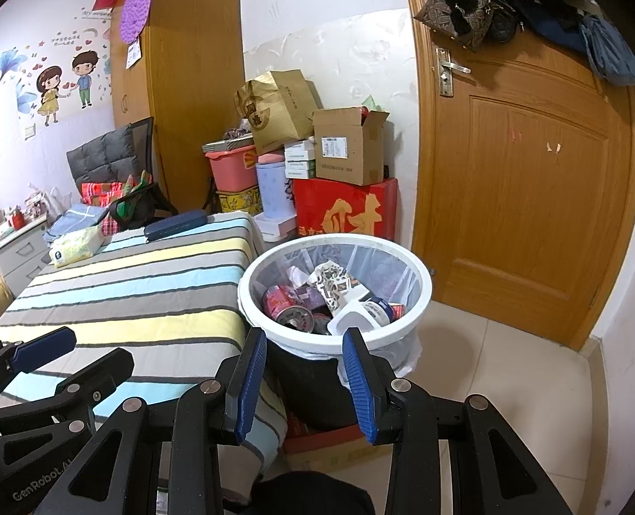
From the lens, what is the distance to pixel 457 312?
97.4 centimetres

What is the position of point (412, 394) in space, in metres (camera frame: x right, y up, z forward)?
(0.030, -0.042, 0.071)

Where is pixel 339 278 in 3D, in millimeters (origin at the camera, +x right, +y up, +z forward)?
(32, -31, 391)

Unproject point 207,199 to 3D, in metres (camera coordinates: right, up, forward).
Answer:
(-0.547, 0.295, 1.234)

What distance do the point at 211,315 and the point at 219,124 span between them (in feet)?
3.950

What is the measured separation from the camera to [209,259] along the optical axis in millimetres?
392

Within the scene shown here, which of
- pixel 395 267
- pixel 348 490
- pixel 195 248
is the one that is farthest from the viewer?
pixel 195 248

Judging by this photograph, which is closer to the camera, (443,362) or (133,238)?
(133,238)

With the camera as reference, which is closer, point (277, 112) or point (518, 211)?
point (518, 211)

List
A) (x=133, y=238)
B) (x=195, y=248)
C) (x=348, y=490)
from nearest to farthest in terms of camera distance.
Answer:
(x=348, y=490) < (x=195, y=248) < (x=133, y=238)

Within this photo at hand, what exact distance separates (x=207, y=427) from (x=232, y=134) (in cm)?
129.8

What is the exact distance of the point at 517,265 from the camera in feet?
2.498

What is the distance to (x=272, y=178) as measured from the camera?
1086 millimetres

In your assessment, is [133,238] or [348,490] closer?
[348,490]

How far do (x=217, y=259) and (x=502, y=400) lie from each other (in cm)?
88.9

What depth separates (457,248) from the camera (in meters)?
0.894

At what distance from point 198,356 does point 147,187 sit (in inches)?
33.96

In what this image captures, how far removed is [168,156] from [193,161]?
0.456 ft

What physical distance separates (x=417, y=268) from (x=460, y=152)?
2.145 feet

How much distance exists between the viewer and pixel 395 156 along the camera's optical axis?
0.929 meters

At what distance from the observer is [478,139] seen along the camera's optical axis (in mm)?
686

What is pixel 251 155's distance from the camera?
43.94 inches

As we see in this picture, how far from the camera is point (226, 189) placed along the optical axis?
1.167 metres
